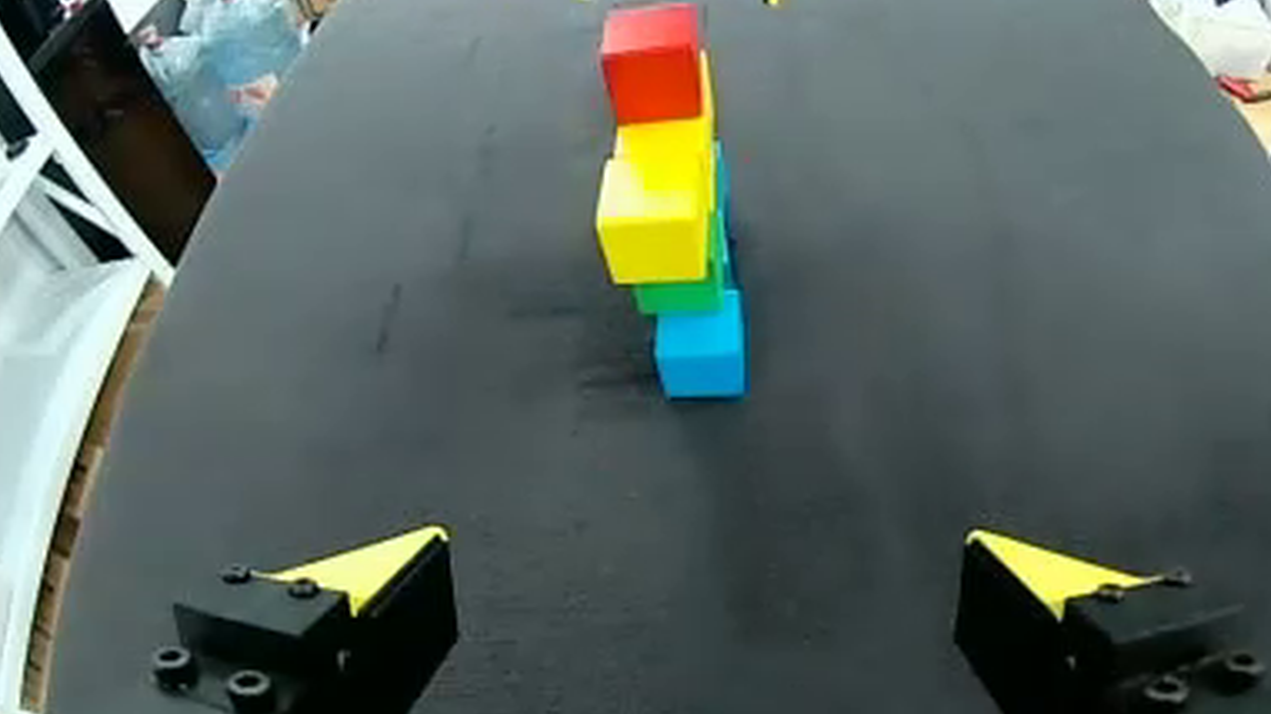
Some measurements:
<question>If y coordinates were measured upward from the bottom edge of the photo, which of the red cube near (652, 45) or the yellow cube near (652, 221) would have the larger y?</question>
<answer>the red cube</answer>
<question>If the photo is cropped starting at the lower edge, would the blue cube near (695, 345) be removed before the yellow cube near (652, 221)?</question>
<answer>yes</answer>
